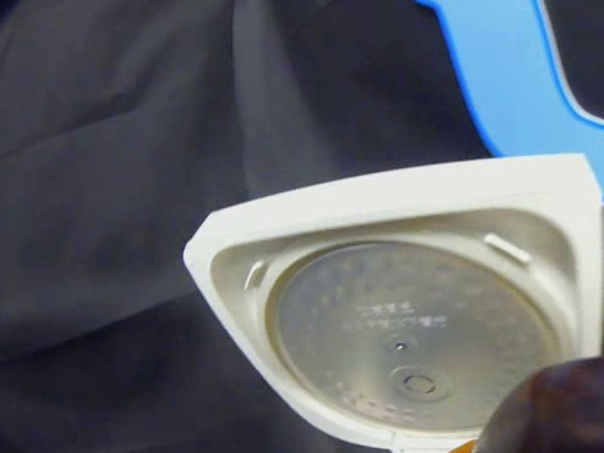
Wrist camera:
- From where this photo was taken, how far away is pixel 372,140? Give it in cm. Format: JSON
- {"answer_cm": 49.6}
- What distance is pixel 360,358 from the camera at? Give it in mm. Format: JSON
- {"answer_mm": 227}
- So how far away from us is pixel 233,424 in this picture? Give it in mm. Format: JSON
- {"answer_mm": 694}
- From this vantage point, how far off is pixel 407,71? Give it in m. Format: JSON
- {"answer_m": 0.391}
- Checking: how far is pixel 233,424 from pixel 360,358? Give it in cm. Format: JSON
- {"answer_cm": 60.1}
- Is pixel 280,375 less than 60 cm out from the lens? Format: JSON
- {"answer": true}
